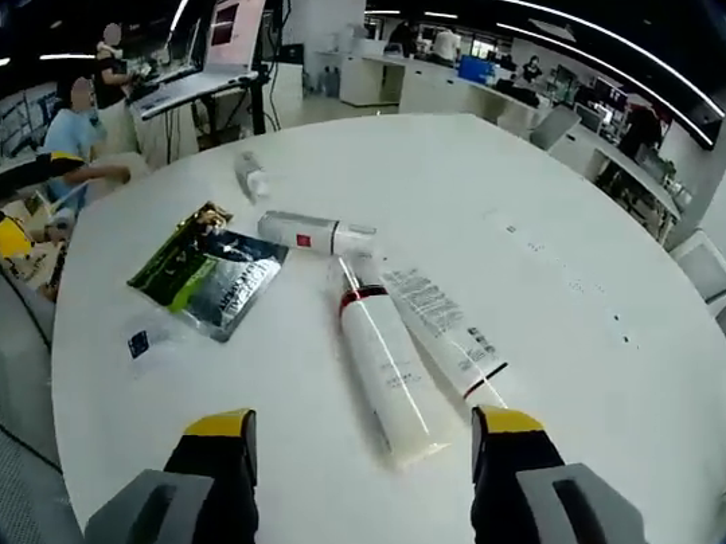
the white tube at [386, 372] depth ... 172 mm
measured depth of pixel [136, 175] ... 1035 mm
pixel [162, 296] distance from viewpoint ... 234 mm
